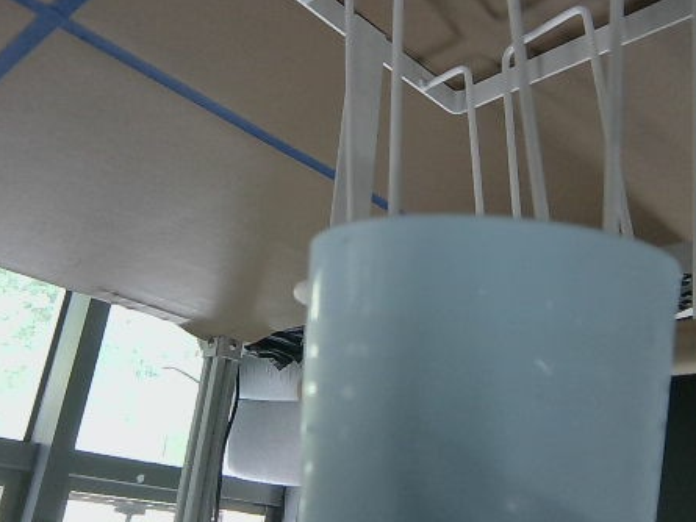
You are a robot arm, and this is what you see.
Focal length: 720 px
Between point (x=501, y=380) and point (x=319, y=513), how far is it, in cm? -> about 3.8 cm
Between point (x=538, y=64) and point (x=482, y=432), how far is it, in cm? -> about 26.7 cm
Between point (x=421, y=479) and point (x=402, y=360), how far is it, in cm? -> about 1.7 cm
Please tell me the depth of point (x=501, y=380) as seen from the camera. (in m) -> about 0.103 m
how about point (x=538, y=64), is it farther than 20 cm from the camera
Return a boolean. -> true
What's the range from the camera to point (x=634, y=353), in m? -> about 0.109 m
